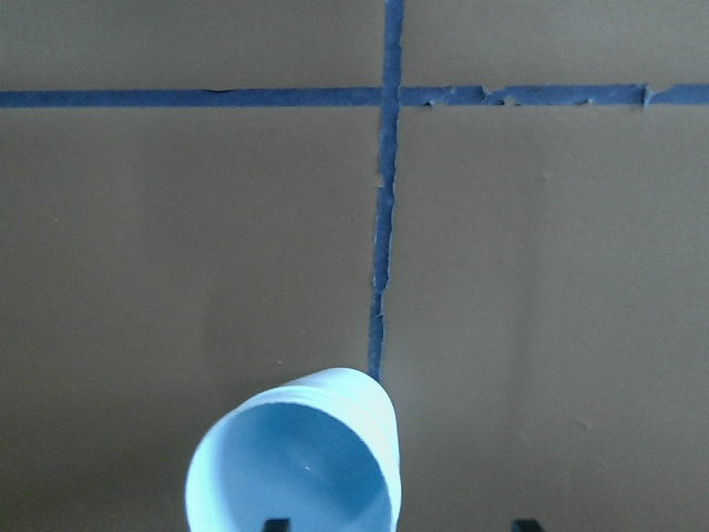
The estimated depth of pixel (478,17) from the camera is 0.263 meters.
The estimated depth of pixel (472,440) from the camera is 0.270 meters.
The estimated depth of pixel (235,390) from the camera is 0.291 meters.
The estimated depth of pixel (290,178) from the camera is 0.282 meters.
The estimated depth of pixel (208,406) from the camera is 0.294 meters.
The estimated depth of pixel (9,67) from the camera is 0.308 meters.
